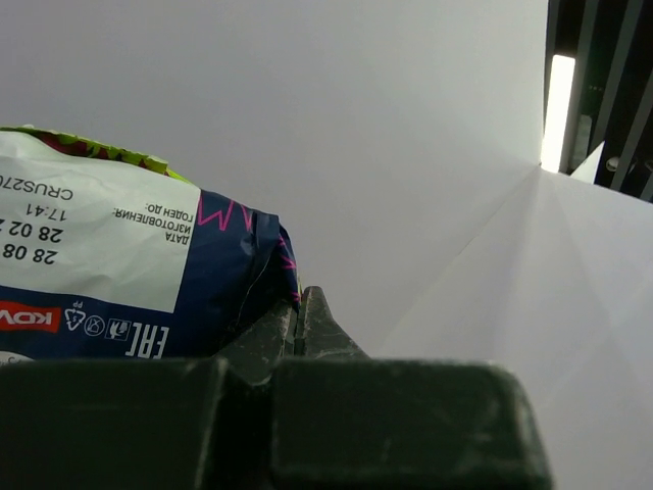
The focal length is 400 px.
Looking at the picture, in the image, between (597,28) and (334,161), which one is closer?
(334,161)

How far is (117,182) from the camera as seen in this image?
4.40 inches

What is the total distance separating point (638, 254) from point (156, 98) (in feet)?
2.280

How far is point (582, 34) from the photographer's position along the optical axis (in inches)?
93.05

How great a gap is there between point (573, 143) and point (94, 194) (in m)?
3.461

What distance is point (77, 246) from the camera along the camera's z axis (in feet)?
0.344

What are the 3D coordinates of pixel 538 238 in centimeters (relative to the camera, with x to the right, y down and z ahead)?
(37.4, -1.8, 67.7)

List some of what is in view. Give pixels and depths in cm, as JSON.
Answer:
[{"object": "blue bag", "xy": [122, 276], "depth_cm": 10.7}]

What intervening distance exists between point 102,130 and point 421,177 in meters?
0.410

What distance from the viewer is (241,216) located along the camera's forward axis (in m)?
0.122

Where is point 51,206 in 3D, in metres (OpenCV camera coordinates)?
(-0.070, -0.011, 0.104)

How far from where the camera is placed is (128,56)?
262 mm

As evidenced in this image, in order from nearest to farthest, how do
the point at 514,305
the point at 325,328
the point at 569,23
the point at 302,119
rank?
the point at 325,328, the point at 302,119, the point at 514,305, the point at 569,23

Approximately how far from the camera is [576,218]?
0.668 metres

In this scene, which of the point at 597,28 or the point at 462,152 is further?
the point at 597,28

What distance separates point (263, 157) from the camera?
37.6 cm

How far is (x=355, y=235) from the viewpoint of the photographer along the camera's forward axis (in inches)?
20.89

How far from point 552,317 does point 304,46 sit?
0.537 meters
